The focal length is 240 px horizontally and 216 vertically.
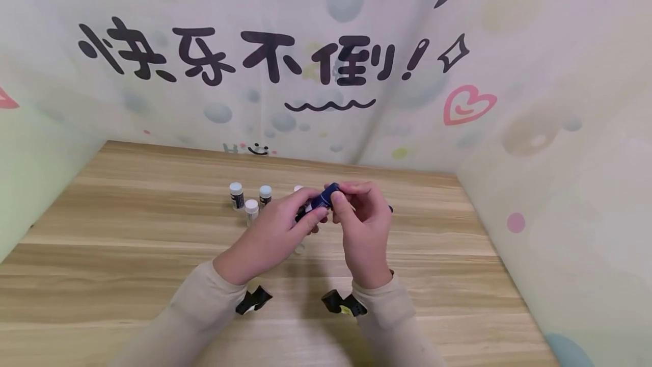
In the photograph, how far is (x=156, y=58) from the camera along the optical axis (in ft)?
1.421

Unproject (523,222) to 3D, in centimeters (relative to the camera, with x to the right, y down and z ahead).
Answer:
(45.4, 9.9, 56.3)

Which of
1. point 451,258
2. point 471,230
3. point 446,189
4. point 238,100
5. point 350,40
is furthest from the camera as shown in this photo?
point 446,189

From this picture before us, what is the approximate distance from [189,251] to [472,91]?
28.25 inches

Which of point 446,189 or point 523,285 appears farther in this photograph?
point 446,189

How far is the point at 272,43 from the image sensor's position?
17.14 inches

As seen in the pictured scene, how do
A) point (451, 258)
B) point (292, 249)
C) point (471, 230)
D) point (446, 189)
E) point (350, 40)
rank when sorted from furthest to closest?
point (446, 189) > point (471, 230) > point (451, 258) > point (350, 40) > point (292, 249)

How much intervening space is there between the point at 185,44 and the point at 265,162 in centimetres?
33.2

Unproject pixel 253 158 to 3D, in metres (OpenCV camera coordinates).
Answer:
(-0.205, -0.075, 0.676)

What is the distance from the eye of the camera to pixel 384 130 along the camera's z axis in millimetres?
628

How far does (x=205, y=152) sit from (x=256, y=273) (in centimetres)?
49.9

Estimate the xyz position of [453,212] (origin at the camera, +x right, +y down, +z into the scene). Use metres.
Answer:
(0.354, 0.089, 0.682)

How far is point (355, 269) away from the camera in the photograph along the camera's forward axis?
1.042 feet

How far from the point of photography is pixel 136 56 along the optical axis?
17.39 inches

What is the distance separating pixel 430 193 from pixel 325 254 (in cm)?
38.2

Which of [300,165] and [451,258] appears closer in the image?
[451,258]

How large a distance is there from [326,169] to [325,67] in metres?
0.308

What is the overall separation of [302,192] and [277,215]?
5.0 centimetres

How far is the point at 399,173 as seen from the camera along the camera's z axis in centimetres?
73.2

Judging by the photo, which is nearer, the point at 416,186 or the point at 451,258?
the point at 451,258

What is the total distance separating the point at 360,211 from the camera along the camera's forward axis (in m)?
0.352

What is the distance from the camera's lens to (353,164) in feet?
2.407

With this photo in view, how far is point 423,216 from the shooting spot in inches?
25.34
